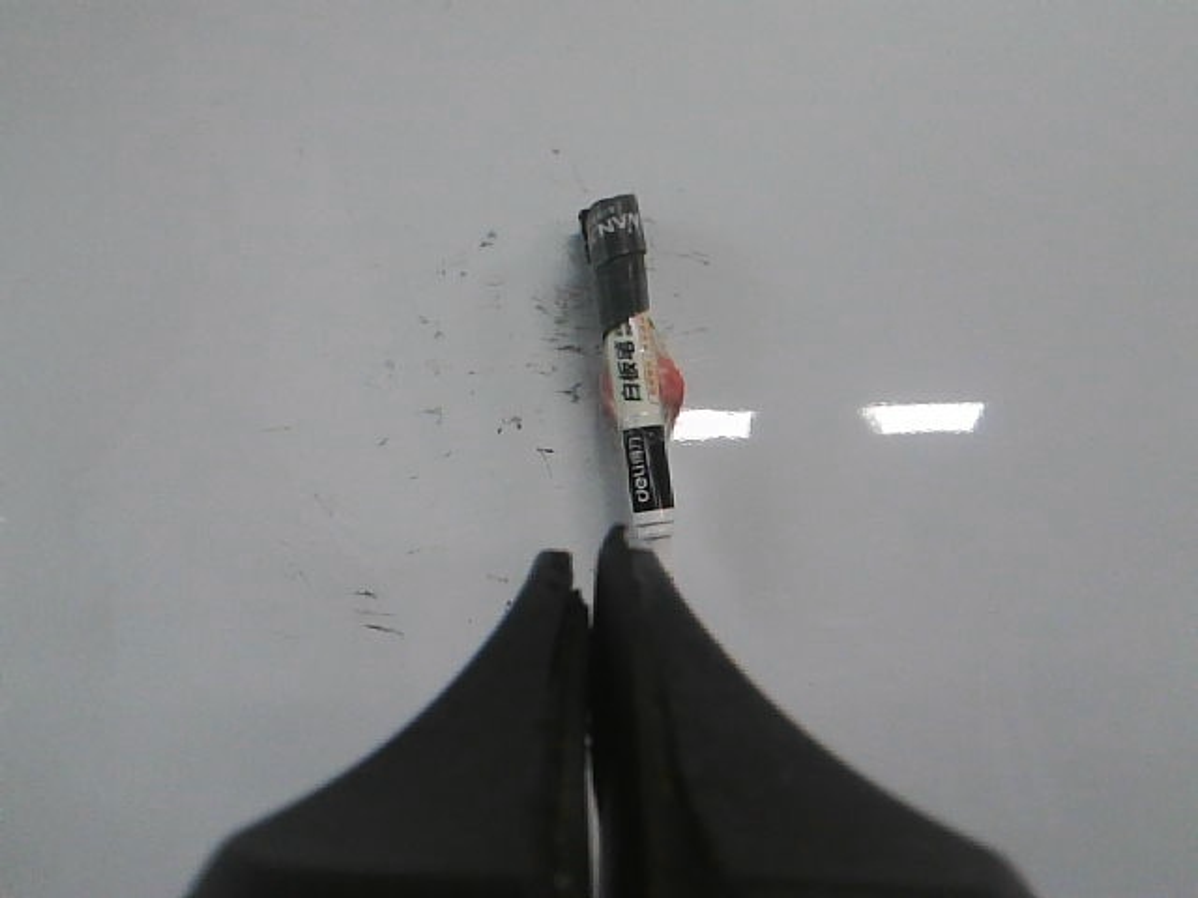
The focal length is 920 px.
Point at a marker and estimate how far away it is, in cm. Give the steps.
Location: (639, 369)
Edges: (607, 198), (671, 527)
Size in pixels = sqrt((671 - 607)^2 + (527 - 198)^2) = 335 px
Actual size ≈ 11.4 cm
Distance from the camera = focal length * actual size / size in pixels = 920 * 11.4 / 335 = 31.3 cm
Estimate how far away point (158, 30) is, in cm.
34.9
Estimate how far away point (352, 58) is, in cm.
34.5
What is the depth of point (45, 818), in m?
0.32
